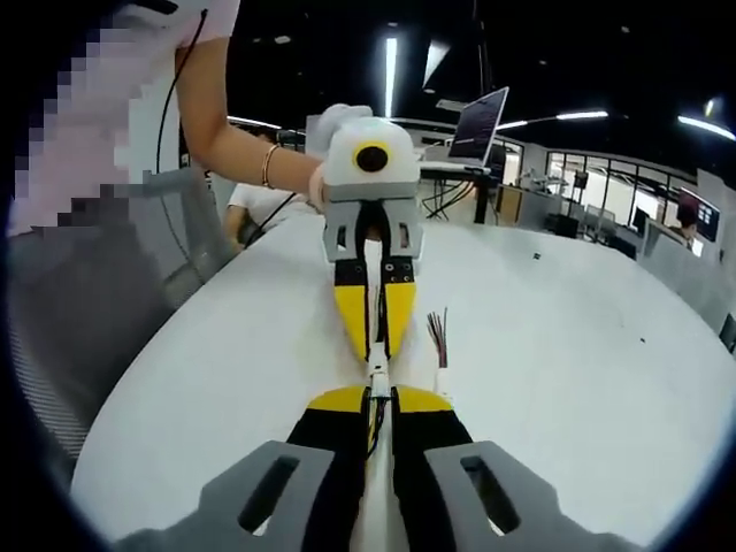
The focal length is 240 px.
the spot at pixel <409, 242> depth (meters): 0.177
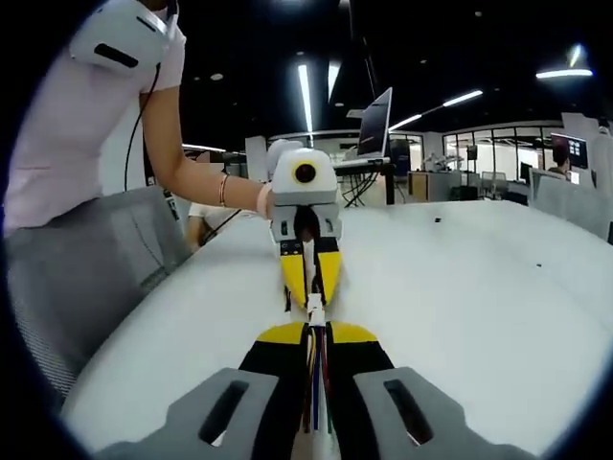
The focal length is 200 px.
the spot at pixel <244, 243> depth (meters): 0.397
